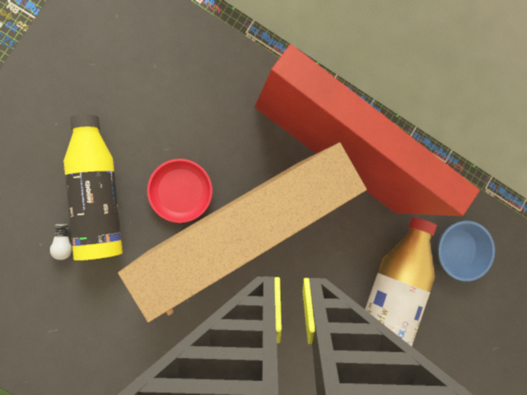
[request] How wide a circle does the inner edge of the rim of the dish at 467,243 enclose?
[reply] 0.069 m
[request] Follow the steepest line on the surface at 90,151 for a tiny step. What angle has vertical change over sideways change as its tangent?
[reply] 30°
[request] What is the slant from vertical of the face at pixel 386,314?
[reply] 52°
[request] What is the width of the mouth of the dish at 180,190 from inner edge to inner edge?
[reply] 0.070 m
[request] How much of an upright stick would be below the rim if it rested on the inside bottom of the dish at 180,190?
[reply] 0.011 m
